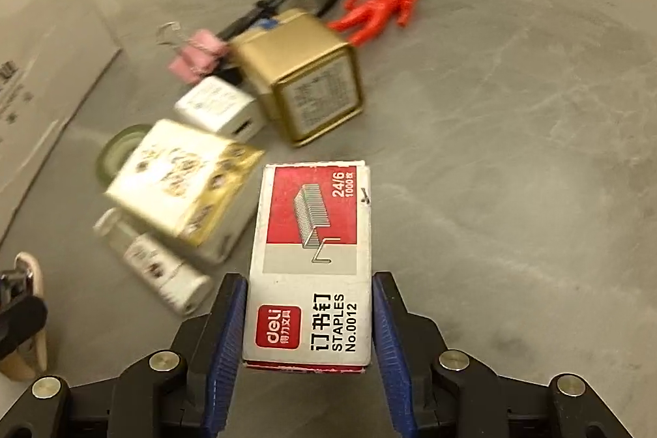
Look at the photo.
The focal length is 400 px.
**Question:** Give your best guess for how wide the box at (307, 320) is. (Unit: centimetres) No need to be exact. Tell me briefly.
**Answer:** The real-world width of the box at (307, 320) is close to 4 centimetres.

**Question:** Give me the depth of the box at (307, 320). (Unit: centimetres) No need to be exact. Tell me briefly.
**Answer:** In camera coordinates, the box at (307, 320) has a depth of 11 centimetres.

